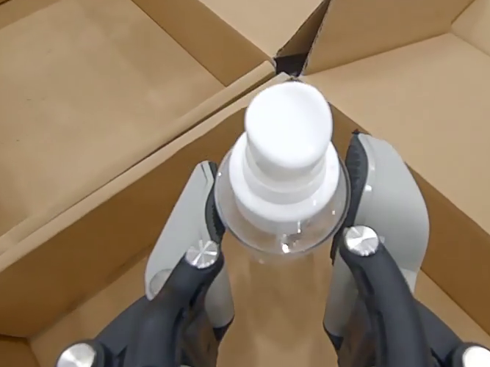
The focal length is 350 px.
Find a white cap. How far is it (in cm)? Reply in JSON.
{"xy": [284, 166], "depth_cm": 7.7}
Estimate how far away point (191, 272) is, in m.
0.085
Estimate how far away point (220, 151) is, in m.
0.213
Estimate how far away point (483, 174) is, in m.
0.189
